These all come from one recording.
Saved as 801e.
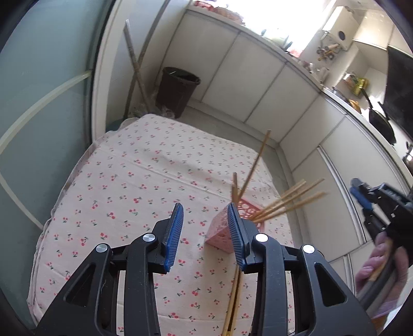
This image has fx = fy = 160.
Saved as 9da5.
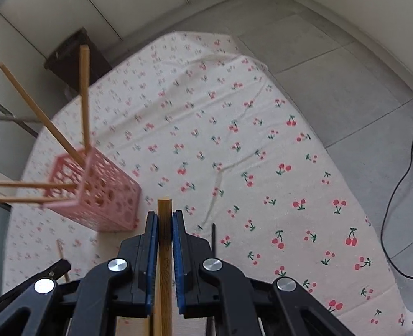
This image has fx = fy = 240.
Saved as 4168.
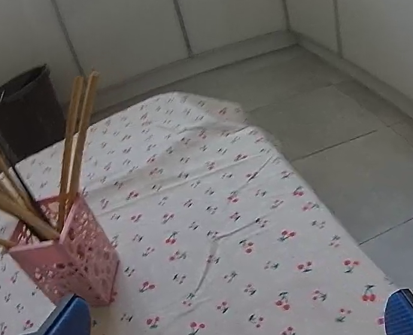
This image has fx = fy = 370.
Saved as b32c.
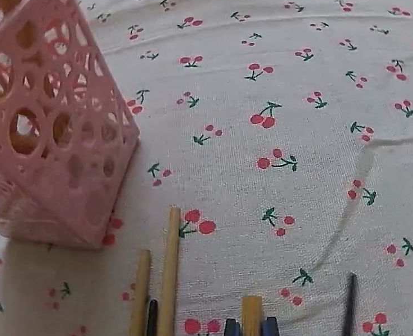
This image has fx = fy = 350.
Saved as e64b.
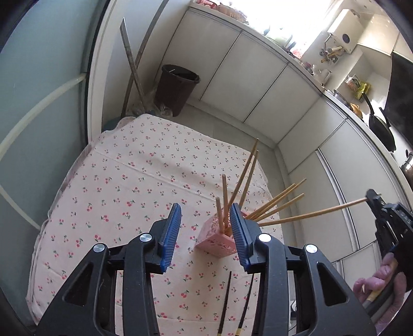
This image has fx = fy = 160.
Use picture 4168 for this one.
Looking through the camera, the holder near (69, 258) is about 31.0 centimeters away.
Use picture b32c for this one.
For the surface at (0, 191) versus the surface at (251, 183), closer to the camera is the surface at (0, 191).
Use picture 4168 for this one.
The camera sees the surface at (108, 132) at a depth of 64.9 centimeters.
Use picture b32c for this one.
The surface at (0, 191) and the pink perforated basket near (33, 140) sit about 2.3 centimeters from each other.
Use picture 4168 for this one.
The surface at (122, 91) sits 139.0 centimeters from the camera.
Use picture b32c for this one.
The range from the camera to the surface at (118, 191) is 16.6 centimeters.
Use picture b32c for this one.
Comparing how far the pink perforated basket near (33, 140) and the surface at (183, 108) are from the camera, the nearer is the pink perforated basket near (33, 140).
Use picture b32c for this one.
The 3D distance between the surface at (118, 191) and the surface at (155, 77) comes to 7.9 centimeters.
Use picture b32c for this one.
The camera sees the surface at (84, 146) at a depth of 13.6 centimeters.
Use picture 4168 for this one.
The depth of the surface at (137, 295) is 35.6 centimeters.
